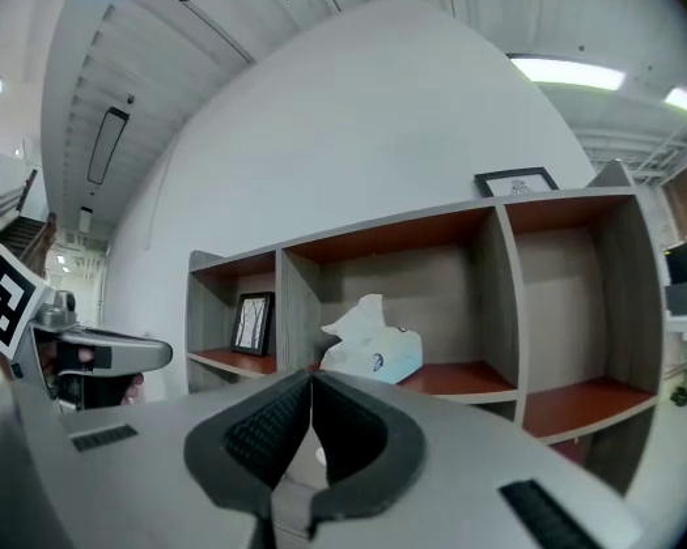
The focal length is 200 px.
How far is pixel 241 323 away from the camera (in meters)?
0.45

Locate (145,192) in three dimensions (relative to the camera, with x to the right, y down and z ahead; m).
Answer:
(-1.932, -0.842, 1.311)

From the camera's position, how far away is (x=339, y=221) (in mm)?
421

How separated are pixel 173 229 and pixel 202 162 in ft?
1.26

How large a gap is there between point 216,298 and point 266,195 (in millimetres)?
332

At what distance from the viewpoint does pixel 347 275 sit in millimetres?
392

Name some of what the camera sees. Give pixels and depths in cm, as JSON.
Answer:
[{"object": "tissue pack", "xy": [374, 348], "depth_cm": 22.3}]

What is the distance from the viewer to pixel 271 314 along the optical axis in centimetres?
43.8

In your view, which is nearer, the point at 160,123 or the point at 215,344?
the point at 215,344

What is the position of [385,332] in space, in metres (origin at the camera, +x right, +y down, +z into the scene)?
(0.056, 0.076, 0.255)

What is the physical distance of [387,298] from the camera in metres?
0.36

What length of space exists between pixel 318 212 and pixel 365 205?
0.11m

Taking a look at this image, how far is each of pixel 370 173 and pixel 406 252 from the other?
19.9 cm

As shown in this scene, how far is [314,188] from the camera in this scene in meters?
0.46

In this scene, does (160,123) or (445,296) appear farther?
(160,123)

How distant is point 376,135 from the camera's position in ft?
1.39

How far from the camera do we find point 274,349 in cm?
41.9

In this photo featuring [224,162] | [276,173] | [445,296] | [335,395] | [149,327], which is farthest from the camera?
[149,327]
